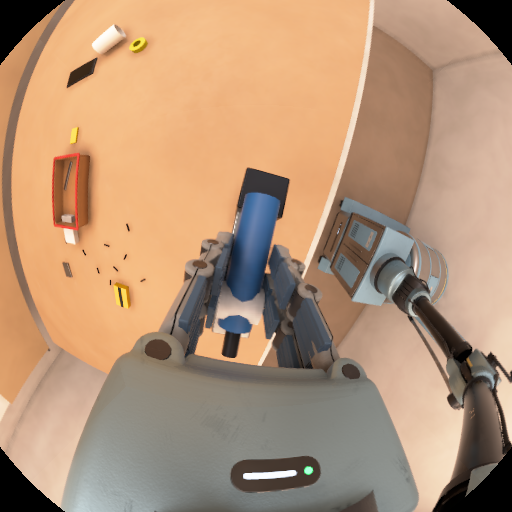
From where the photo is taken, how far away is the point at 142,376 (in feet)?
0.110

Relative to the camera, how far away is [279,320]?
0.379ft

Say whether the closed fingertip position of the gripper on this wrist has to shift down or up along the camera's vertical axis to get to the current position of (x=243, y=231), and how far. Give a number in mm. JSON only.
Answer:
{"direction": "up", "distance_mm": 33}

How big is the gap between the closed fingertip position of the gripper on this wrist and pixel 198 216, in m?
0.322

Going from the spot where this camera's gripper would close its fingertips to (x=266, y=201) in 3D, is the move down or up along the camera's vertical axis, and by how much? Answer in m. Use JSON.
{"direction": "up", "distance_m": 0.056}

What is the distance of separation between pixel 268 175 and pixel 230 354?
0.155 meters

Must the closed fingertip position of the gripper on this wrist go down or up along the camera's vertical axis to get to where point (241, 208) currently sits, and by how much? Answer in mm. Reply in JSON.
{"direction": "up", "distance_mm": 54}

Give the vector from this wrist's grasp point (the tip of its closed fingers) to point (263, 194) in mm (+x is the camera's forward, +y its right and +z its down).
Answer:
(-7, 13, -62)

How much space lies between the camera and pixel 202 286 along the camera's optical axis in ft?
0.263

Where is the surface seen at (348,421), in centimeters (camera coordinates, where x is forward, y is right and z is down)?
(3.3, 2.4, 4.4)

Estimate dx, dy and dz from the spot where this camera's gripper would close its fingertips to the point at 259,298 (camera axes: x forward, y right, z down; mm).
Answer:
(-1, 10, 18)

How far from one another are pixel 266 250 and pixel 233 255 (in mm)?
26

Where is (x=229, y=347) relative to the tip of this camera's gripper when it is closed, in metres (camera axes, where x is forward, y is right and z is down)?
(-0.001, -0.015, 0.061)

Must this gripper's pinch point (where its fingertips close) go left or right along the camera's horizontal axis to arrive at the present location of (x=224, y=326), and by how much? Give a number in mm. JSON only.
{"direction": "left", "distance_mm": 18}

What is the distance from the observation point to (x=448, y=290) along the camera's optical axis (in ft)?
2.629

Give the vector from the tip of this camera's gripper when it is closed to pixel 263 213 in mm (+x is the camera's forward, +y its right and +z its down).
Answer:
(-6, 12, -47)

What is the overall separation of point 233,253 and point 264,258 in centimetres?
2.4

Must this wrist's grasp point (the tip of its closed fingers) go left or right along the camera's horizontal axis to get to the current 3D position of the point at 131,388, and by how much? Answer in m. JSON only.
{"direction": "left", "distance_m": 0.021}

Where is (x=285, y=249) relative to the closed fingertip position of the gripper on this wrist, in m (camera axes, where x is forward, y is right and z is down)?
(0.003, 0.030, -0.020)

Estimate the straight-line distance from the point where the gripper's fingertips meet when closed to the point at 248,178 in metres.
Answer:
0.081
